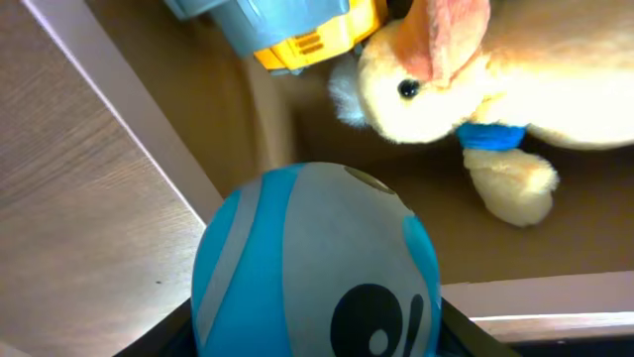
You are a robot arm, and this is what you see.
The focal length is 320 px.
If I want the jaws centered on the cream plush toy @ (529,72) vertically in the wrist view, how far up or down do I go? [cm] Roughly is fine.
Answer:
6 cm up
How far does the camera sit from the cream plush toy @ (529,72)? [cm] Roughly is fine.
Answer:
10 cm
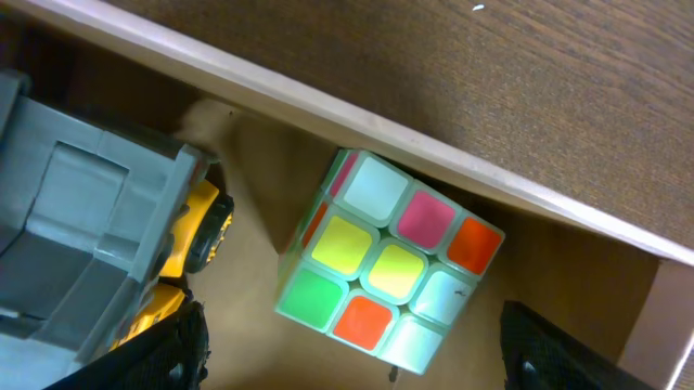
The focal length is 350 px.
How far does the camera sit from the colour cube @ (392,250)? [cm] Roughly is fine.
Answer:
11 cm
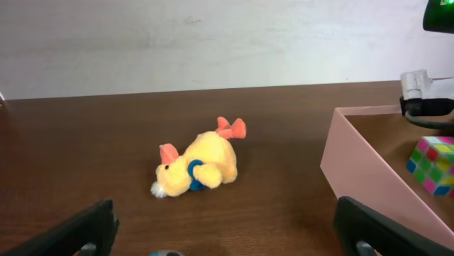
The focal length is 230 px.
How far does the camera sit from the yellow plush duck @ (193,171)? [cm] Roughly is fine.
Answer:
30 cm
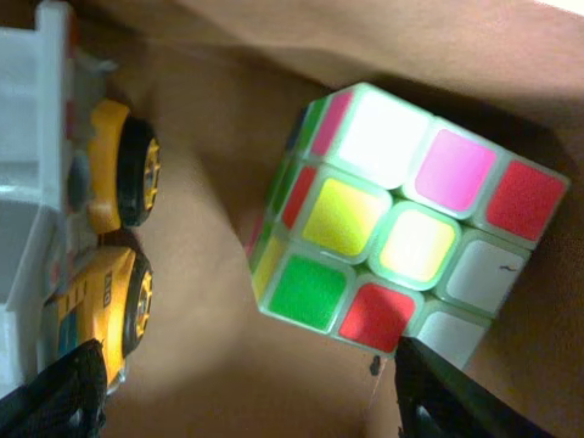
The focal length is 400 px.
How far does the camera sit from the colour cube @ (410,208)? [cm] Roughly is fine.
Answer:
9 cm
